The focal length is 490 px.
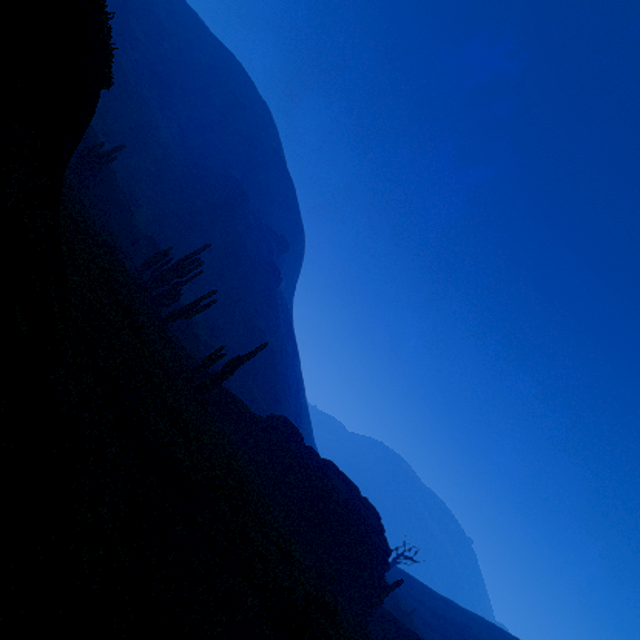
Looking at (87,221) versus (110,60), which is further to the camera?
(87,221)

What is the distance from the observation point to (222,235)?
72.3 meters

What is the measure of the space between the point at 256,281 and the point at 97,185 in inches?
1499

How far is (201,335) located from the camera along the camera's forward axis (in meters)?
50.7

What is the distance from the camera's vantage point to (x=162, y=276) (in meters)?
33.8

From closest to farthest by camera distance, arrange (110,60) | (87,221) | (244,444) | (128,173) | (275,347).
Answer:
(110,60)
(87,221)
(244,444)
(128,173)
(275,347)

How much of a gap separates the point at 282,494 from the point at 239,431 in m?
4.70

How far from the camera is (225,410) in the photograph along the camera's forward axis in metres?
29.6

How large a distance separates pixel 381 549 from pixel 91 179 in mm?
35477

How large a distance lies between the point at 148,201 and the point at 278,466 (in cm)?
4421

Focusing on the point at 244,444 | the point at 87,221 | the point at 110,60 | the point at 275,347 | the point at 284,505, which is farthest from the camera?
the point at 275,347

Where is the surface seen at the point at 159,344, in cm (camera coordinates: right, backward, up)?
(-644, -1953, -98)

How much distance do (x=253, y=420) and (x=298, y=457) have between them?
4.85 m

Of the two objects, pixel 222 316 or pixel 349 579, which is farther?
pixel 222 316

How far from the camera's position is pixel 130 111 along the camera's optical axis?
65076 millimetres

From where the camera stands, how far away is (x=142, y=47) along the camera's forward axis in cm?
7696

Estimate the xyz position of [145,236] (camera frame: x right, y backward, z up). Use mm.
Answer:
(-17810, -49332, 8459)

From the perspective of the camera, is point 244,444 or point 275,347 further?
point 275,347

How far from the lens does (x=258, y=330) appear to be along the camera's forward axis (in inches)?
2726

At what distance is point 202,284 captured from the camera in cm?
6457

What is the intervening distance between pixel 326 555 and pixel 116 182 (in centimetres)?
3743

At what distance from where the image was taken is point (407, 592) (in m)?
76.5

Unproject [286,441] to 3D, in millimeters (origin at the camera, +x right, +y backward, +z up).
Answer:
(-2420, -34233, -8394)
